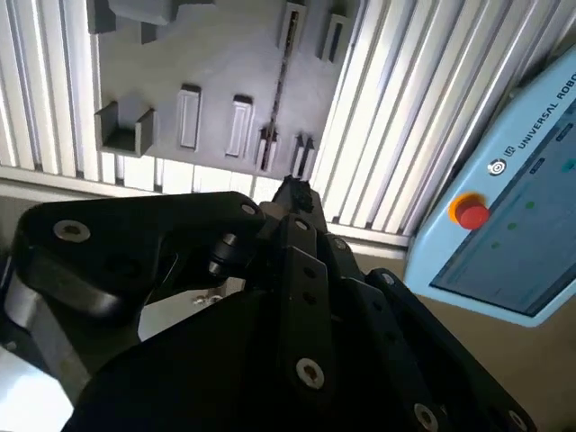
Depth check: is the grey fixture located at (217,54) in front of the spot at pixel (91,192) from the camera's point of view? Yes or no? Yes.
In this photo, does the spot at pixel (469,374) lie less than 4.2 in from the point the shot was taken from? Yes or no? Yes.
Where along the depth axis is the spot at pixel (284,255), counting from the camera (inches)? 3.8 in.
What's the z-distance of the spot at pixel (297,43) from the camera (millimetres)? I'd estimate 301 mm.
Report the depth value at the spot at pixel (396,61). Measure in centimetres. Roughly 31.8 cm.
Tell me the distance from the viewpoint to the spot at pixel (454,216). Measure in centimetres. 37.0 cm, roughly.
